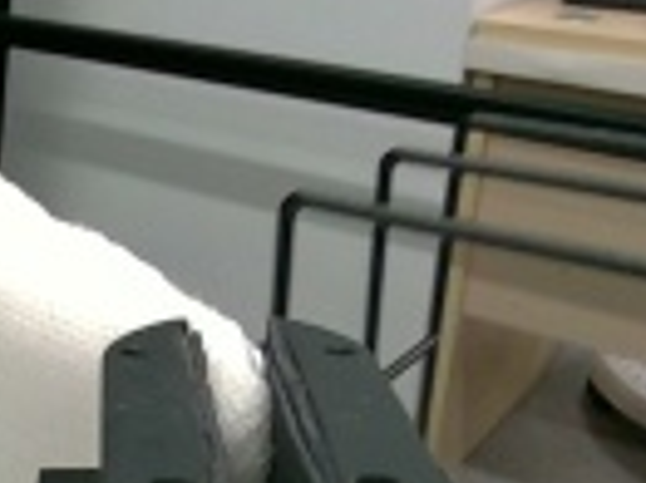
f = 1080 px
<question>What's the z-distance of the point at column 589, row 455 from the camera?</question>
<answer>190.1 centimeters.</answer>
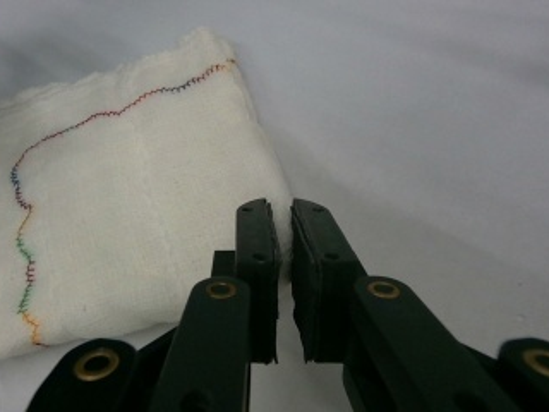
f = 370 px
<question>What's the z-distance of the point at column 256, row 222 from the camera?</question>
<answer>9.3 centimeters.</answer>
